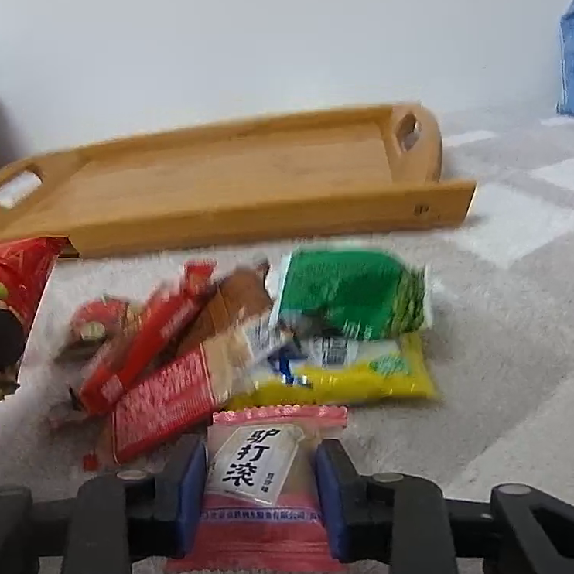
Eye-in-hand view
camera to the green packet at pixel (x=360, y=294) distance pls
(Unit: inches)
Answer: 8.6 inches.
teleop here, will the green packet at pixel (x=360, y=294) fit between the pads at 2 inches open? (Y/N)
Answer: Y.
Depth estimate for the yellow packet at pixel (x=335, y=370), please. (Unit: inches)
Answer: 8.3 inches.
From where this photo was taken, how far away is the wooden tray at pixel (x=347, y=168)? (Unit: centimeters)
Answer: 41.0 centimeters.
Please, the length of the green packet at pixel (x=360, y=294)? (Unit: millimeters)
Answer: 59 millimeters.
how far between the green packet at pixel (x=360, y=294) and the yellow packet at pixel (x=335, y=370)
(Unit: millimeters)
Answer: 31 millimeters.
